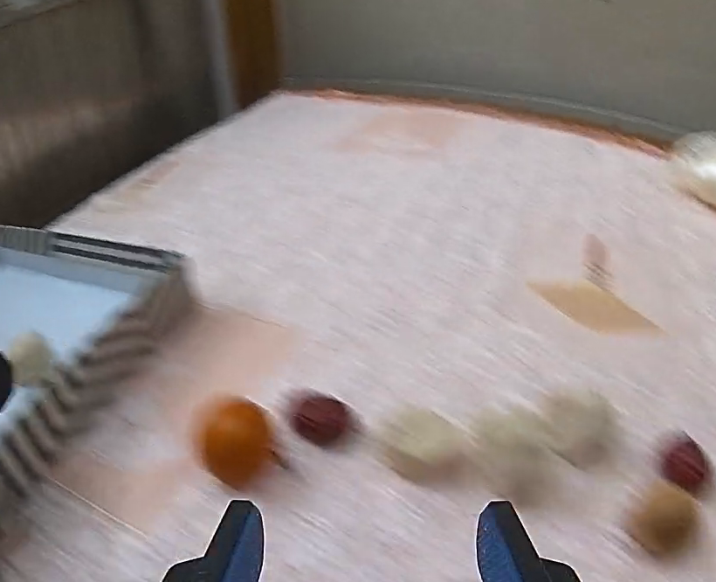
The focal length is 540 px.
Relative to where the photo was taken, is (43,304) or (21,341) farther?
(43,304)

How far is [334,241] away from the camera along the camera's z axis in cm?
34.8

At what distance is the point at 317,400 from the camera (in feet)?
0.71

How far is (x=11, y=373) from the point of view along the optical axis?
0.427 ft

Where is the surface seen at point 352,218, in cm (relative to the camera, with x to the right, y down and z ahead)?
(-0.4, -5.0, 37.4)

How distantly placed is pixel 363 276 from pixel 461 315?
0.209ft

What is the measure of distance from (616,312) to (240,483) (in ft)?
0.73

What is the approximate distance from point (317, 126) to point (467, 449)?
43.1cm

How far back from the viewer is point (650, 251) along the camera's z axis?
0.34m

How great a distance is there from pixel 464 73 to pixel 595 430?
643mm

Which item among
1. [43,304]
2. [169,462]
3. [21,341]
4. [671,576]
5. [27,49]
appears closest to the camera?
[671,576]

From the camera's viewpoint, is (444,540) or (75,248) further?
(75,248)

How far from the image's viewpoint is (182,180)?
0.46m

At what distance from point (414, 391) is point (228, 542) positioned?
0.16 m

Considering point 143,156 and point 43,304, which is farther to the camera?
point 143,156

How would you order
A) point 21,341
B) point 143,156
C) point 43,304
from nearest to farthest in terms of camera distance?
point 21,341
point 43,304
point 143,156

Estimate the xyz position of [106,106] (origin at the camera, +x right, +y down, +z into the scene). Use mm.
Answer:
(-308, -241, 594)

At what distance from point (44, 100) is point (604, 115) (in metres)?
0.69

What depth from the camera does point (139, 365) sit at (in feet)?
0.85

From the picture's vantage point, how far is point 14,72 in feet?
1.51

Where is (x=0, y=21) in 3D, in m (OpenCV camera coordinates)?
(-0.361, -0.296, 0.414)

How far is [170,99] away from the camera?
689 mm

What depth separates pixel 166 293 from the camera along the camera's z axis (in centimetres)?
27.0
